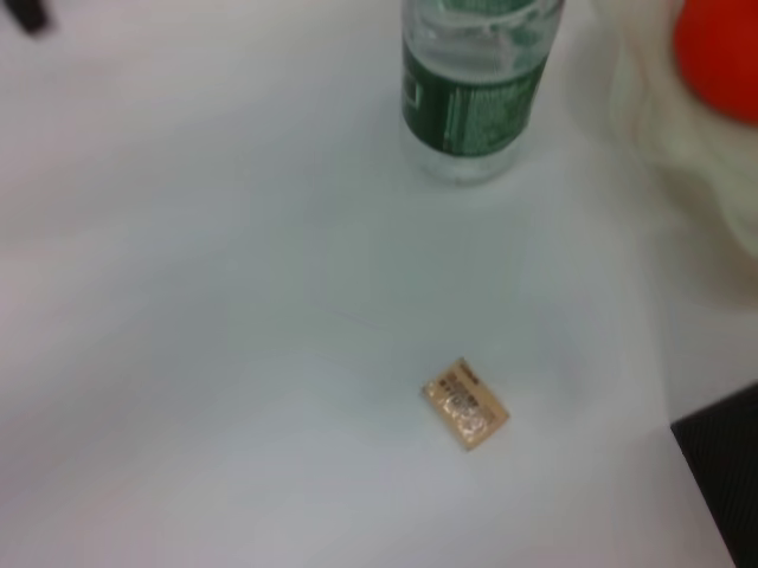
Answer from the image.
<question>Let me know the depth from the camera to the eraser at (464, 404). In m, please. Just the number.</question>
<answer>0.293</answer>
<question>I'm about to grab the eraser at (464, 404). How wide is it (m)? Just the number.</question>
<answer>0.031</answer>
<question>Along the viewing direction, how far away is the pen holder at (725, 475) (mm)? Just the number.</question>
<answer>268</answer>
